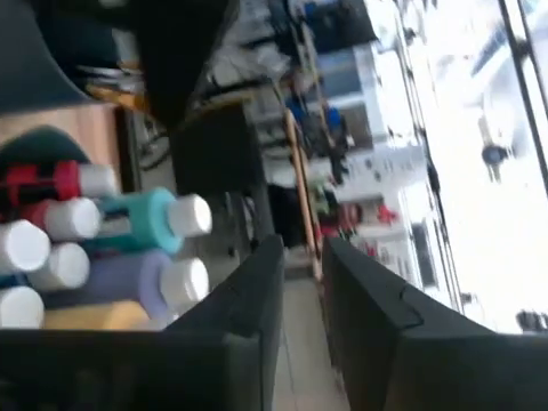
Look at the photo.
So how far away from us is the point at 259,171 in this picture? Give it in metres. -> 2.46
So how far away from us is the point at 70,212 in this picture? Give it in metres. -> 0.23
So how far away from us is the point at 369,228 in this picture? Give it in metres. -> 3.35
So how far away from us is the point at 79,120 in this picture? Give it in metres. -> 0.40
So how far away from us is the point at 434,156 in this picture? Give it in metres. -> 3.22
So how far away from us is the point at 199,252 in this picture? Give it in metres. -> 2.71
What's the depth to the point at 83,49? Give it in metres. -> 0.27
